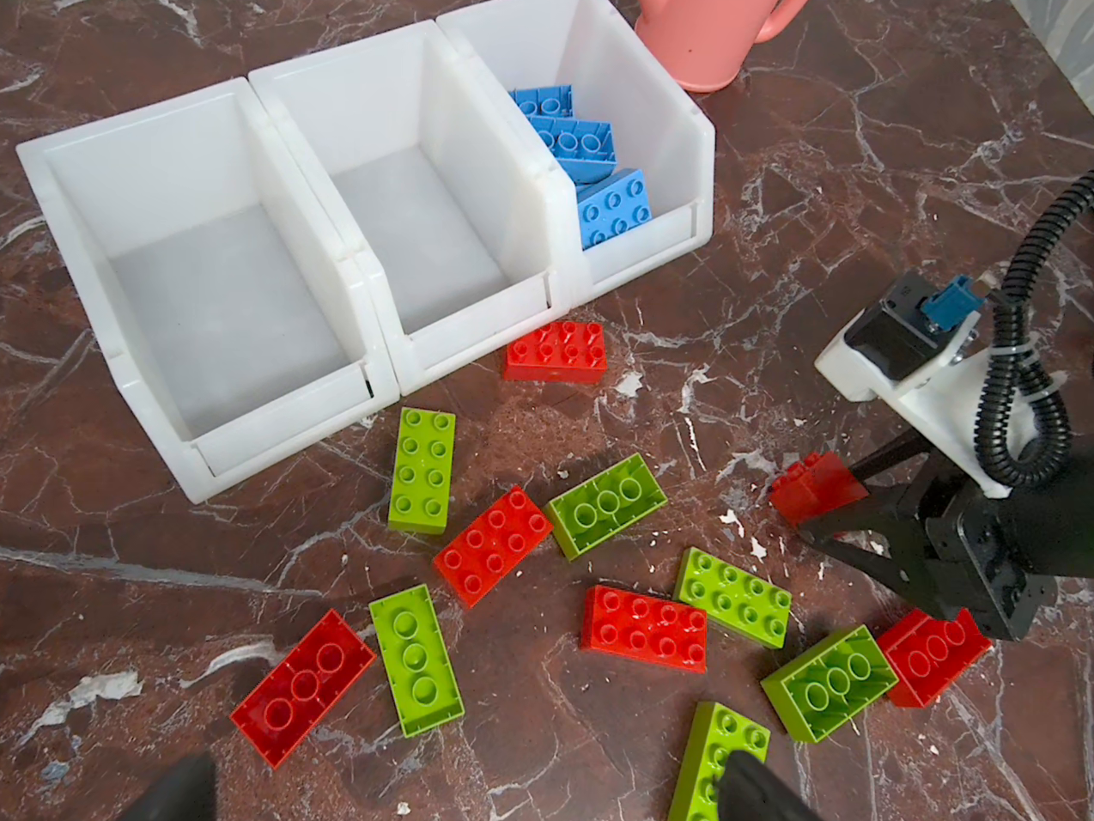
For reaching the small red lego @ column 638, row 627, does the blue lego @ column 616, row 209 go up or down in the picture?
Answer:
down
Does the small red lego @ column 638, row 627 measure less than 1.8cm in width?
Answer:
No
